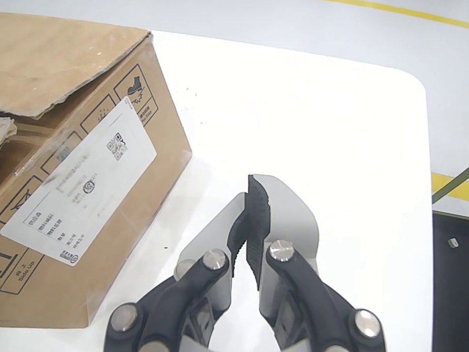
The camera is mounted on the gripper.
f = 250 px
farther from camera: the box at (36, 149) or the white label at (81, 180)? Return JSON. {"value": "white label"}
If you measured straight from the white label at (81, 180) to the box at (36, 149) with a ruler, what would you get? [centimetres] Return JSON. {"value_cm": 3.9}
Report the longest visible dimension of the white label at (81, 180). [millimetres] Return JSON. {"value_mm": 125}
